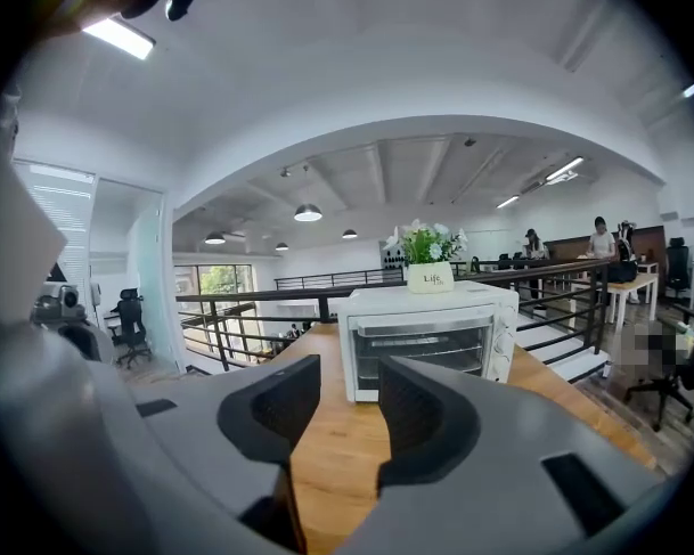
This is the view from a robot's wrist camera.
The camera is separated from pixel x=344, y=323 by 0.38 meters.
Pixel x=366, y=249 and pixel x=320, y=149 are 5.01 meters apart.
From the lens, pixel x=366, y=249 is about 6.26 meters away.
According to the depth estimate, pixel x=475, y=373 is 0.35 meters from the camera.
